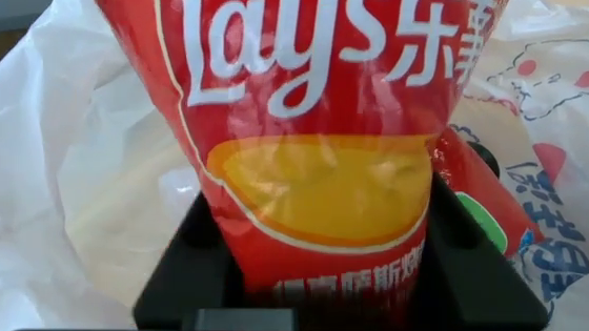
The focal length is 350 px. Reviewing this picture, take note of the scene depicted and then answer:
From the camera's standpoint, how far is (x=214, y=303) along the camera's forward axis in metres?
0.068

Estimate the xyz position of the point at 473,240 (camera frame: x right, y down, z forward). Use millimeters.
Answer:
(43, 18, 82)

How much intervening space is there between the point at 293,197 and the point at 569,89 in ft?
0.546

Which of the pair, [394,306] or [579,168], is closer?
[394,306]

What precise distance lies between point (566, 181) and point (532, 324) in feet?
0.367

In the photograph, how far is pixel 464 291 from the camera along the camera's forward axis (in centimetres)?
7.1

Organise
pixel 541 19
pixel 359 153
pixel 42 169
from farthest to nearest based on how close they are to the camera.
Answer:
pixel 541 19 > pixel 42 169 > pixel 359 153

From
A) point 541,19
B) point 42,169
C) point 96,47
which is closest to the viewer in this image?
point 42,169

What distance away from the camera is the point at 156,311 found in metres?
0.066

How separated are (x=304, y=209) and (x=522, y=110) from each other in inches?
6.71

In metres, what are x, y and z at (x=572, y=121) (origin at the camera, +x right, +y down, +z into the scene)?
(0.124, -0.020, 0.152)

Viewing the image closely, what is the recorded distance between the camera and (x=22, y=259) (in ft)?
0.352

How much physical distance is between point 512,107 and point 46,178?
22.0cm

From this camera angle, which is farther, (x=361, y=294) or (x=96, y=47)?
(x=96, y=47)

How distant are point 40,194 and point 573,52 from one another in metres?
0.239

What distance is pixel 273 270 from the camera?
0.069m

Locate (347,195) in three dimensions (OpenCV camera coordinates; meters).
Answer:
(0.010, 0.005, 0.062)

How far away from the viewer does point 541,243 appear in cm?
14.2

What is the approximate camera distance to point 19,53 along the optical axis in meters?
0.122

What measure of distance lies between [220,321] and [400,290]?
0.038 m

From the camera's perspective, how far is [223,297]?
6.9 centimetres

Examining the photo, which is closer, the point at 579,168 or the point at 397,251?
the point at 397,251

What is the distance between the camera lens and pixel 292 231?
0.064 m
